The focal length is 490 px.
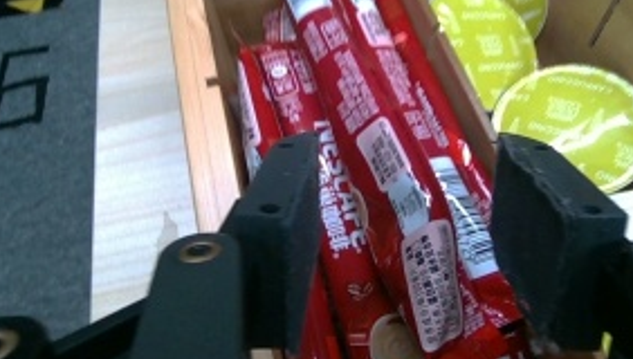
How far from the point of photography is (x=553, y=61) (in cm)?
20.0

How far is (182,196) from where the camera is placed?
214mm

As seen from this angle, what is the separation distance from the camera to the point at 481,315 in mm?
112

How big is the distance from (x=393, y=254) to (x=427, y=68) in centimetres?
6.8

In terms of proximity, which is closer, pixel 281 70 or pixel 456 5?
pixel 281 70

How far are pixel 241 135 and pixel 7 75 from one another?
113.1cm

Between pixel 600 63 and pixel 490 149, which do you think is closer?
pixel 490 149

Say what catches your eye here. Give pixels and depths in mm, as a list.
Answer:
- painted floor number (19, 86): 1054 mm

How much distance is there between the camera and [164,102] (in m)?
0.24

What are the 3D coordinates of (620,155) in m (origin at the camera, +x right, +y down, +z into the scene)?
(0.099, -0.007, 0.148)

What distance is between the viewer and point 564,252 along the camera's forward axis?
6.9 centimetres

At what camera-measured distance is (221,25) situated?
0.20 m

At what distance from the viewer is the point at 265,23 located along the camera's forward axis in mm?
209

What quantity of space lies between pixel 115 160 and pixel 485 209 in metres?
0.17

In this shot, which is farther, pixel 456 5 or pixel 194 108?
pixel 456 5

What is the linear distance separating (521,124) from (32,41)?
3.935ft

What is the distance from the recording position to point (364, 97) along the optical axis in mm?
124

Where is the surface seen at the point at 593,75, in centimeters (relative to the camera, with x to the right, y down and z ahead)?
(10.0, -3.7, 16.3)
